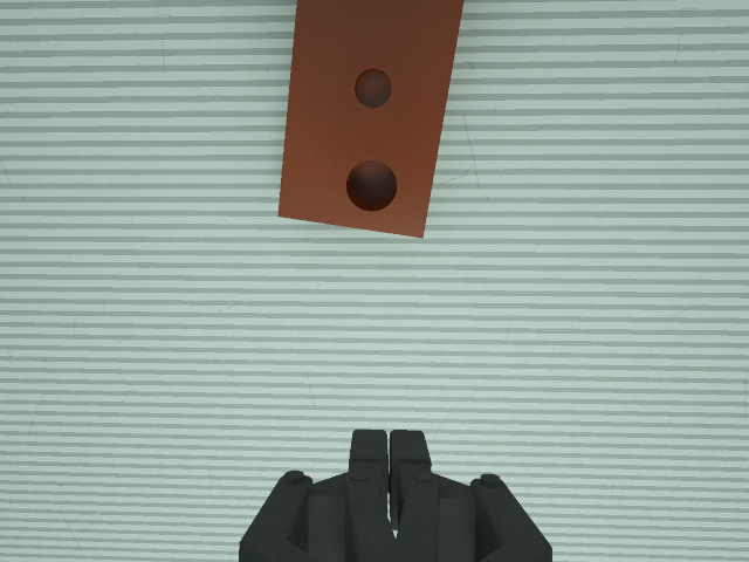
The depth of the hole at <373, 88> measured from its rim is 0.011 m.
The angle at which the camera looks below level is 73 degrees.
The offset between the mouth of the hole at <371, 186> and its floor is 0.027 m.
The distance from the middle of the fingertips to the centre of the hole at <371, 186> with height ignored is 0.067 m.
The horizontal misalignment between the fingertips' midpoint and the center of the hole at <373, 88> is 0.114 m.
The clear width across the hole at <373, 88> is 0.018 m.
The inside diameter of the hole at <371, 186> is 0.027 m.
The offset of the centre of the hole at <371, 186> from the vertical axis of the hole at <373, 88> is 0.048 m.
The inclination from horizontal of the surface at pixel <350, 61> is 0 degrees.
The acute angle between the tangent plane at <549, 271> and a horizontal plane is 0 degrees.
